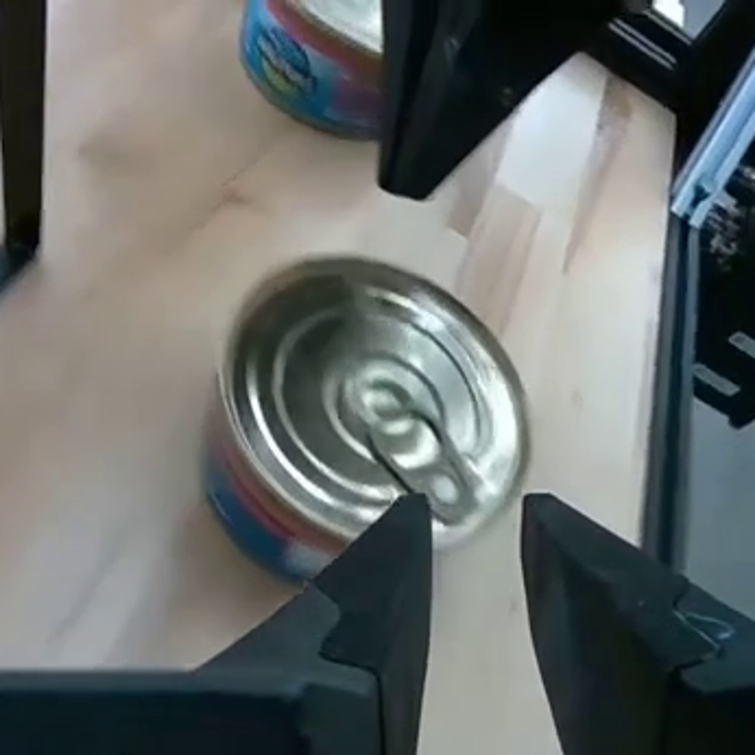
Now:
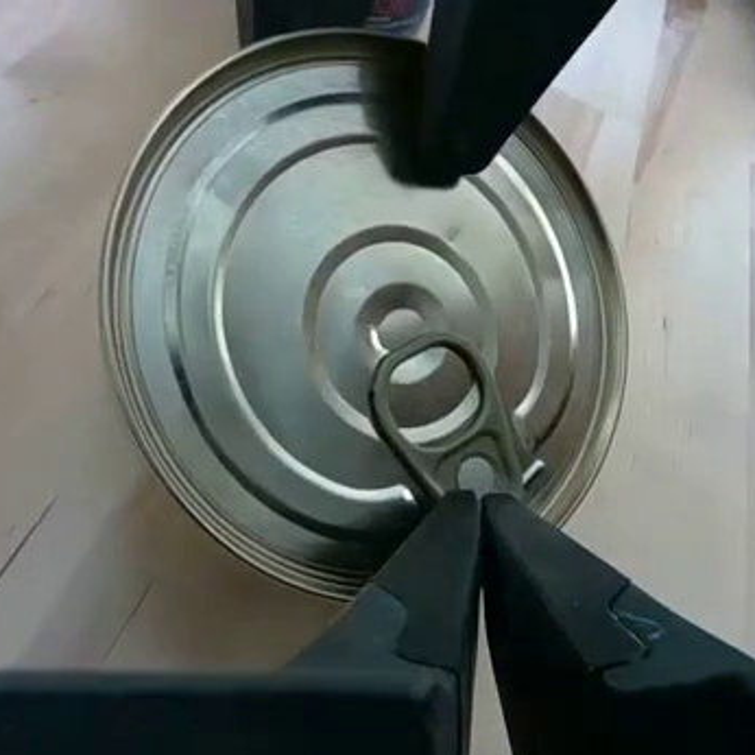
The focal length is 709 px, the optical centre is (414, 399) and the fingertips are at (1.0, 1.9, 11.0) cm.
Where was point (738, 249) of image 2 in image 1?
[636, 334]
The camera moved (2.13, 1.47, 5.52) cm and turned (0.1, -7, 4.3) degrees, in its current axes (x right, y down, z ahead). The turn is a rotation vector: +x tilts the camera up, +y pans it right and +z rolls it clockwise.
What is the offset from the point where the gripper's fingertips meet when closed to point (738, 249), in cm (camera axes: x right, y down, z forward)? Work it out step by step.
In image 1: (636, 334)
Lens distortion: small
With the camera's turn undone = (636, 334) rotated by (-0.1, 7, -4.3) degrees = (729, 312)
Shift in y = 312 − 249 = 63 px
Pixels from centre = 312 − 399 = -87 px
Depth = (focal length × move down − pixels from centre × move ahead) / shift = (709 × 1.47 − (-87) × 5.52) / 63 = (1042.23 − (-480.24)) / 63 = 1522.47 / 63 = 24.2 cm
Right of the camera = (x − centre x) × depth / focal length = (738 − 414) × 24.2 / 709 = 11.1 cm
Down from the camera = (y − centre y) × depth / focal length = (249 − 399) × 24.2 / 709 = -5.1 cm
Offset = (right, down, depth) − fingertips = (11.1, -5.1, 24.2) − (1.0, 1.9, 11.0) = (10.1, -7.0, 13.2) cm
Is that point where the fingertips would close? no
